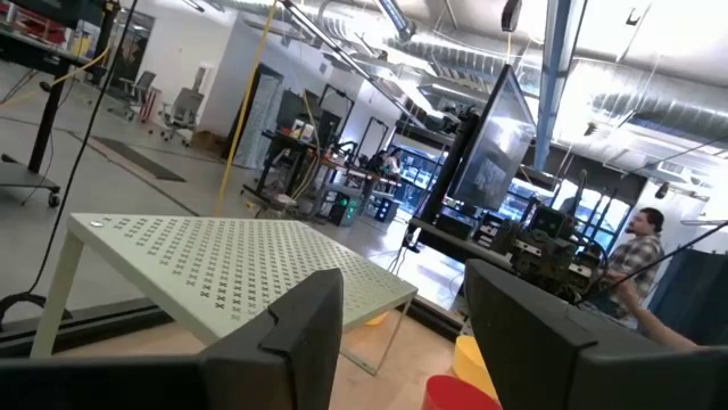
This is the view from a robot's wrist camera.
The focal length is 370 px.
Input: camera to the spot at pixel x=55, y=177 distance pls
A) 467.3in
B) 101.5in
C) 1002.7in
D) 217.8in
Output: B
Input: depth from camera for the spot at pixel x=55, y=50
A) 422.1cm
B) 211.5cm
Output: B
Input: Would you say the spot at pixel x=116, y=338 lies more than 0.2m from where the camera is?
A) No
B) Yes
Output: B
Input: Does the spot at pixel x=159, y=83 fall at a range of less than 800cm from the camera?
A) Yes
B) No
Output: A
